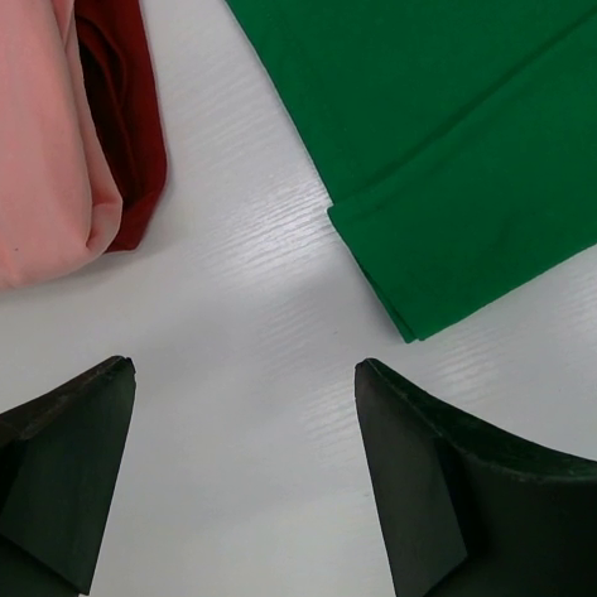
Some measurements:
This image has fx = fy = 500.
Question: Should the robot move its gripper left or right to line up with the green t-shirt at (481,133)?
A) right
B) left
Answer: A) right

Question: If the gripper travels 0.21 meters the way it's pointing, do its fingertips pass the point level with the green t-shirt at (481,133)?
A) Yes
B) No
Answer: A) Yes

